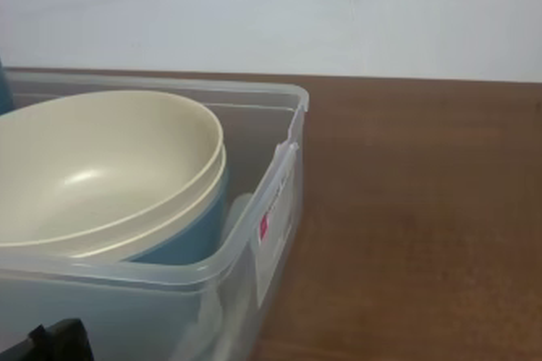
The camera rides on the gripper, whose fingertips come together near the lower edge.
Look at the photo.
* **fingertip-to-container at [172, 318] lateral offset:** 78 mm to the left
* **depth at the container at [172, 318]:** 235 mm
